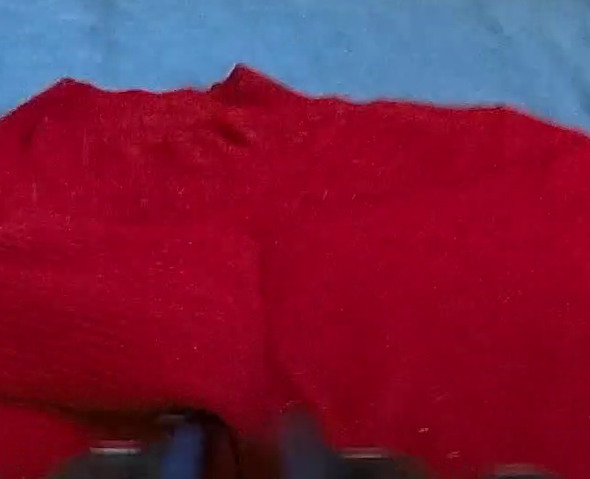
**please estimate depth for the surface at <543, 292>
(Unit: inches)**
I'd estimate 8.3 inches.

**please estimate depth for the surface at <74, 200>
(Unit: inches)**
I'd estimate 9.0 inches.

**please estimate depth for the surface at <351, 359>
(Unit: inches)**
I'd estimate 7.2 inches.

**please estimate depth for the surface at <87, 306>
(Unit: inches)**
I'd estimate 6.6 inches.

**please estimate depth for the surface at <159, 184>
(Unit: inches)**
I'd estimate 9.6 inches.

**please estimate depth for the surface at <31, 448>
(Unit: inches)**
I'd estimate 5.7 inches.

